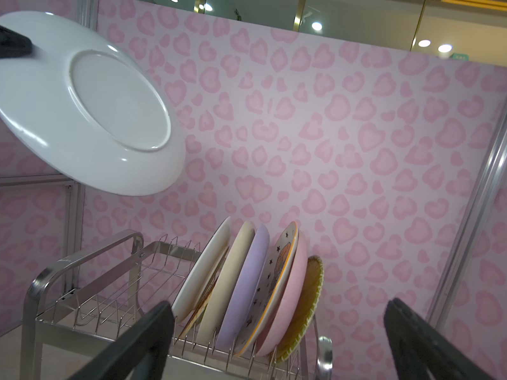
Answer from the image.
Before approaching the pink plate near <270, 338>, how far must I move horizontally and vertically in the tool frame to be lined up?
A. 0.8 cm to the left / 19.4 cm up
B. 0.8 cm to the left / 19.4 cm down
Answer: B. 0.8 cm to the left / 19.4 cm down
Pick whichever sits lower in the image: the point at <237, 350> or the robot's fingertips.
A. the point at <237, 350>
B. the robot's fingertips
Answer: A. the point at <237, 350>
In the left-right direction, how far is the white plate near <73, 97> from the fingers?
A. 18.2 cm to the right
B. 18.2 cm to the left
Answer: B. 18.2 cm to the left
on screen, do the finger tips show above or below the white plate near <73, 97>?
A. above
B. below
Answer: B. below
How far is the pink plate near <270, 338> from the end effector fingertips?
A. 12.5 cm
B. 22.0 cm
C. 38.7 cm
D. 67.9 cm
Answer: B. 22.0 cm
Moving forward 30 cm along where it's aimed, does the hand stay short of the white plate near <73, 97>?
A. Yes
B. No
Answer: B. No
